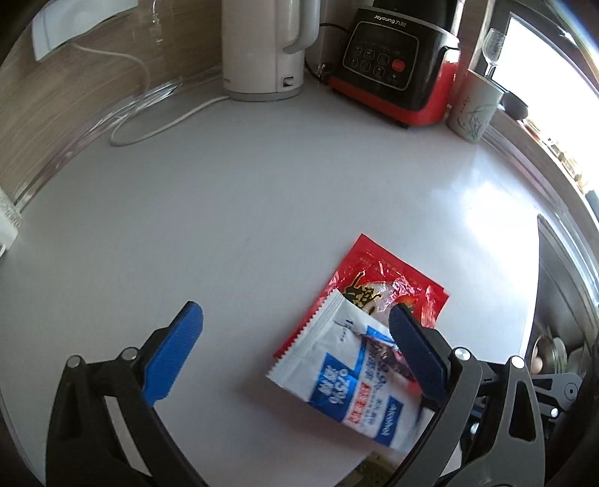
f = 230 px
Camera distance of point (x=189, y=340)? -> Roughly 0.095 metres.
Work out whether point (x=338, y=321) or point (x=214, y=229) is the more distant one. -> Probably point (x=214, y=229).
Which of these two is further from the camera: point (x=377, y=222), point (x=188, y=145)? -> Point (x=188, y=145) is more distant.
